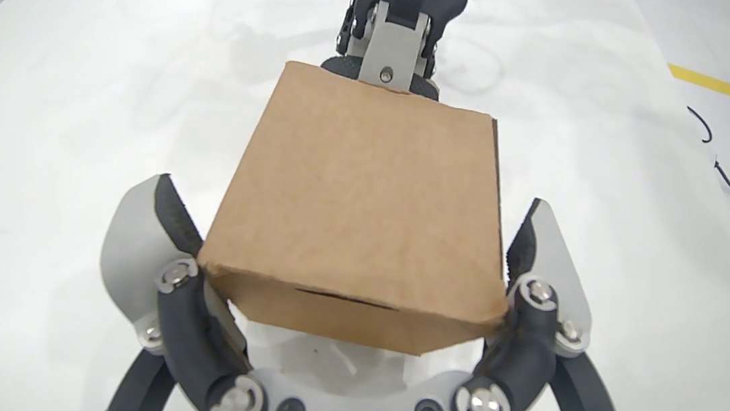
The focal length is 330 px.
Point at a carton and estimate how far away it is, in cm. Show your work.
Pixel: (369, 203)
Edge pixels: (232, 179), (502, 254)
Size in the image = sqrt((502 - 232)**2 + (254 - 179)**2) = 280 px
Physical size ~ 7.7 cm
Depth = focal length * physical size / size in the image = 330 * 7.7 / 280 = 9.1 cm
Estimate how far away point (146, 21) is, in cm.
23.3
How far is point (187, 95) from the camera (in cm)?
20.4
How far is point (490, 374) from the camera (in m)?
0.067
